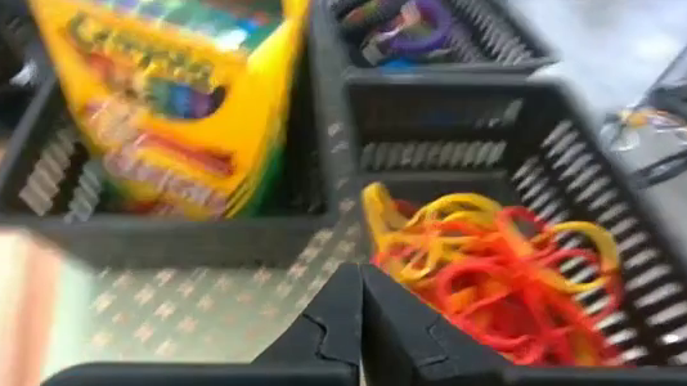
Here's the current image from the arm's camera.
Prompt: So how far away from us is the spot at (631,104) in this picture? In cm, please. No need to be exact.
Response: Estimated at 212 cm.

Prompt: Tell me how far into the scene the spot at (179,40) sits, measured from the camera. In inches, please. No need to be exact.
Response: Looks like 5 in.

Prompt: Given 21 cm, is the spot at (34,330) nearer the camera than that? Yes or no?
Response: no

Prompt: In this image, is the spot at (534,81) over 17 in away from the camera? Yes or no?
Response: no

